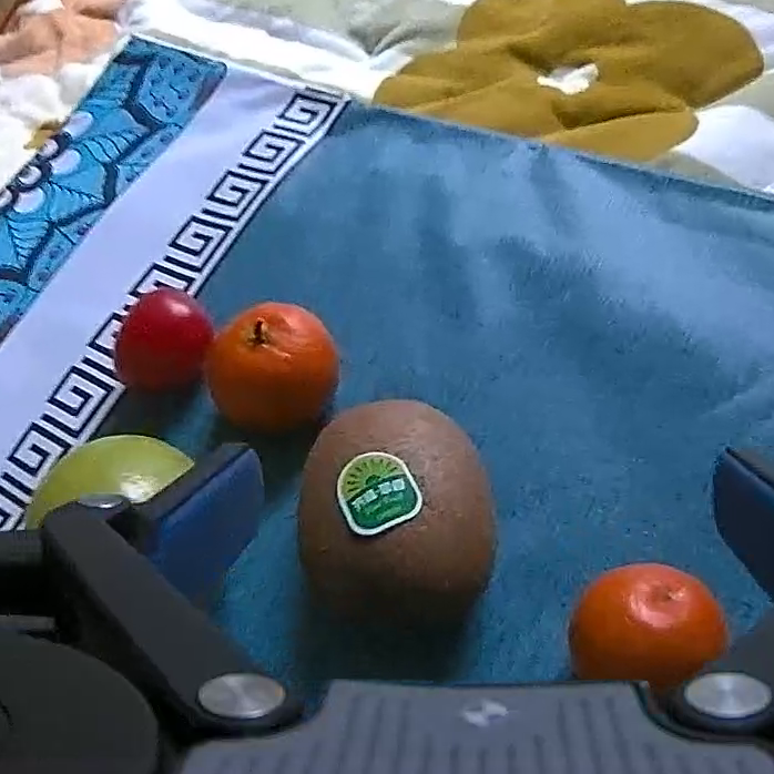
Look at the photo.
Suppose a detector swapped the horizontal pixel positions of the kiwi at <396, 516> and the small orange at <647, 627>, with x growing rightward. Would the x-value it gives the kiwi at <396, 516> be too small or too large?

too large

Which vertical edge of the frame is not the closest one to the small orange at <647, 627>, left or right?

left

